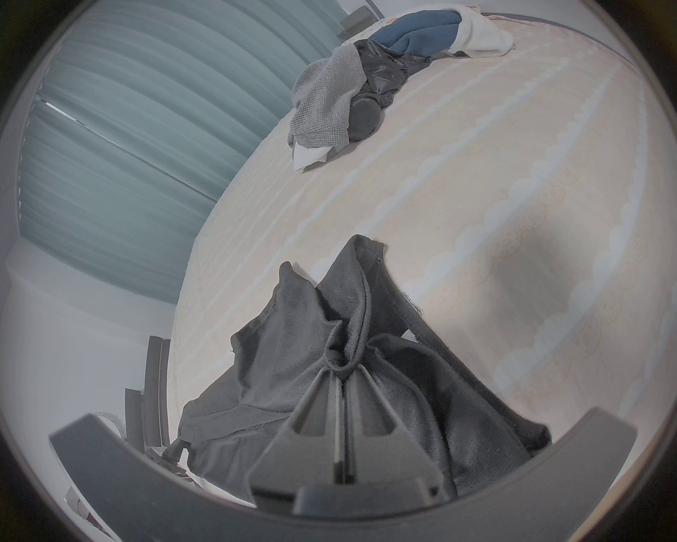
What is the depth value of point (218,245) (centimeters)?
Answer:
Its depth is about 51.2cm.
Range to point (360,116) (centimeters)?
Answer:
Somewhere near 19.8cm.
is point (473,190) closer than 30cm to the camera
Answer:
yes
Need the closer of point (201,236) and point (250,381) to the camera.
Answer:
Point (250,381) is closer to the camera.
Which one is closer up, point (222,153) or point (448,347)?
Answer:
Pretty sure it's point (448,347).
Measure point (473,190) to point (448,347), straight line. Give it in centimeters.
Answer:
That's roughly 11.4cm.
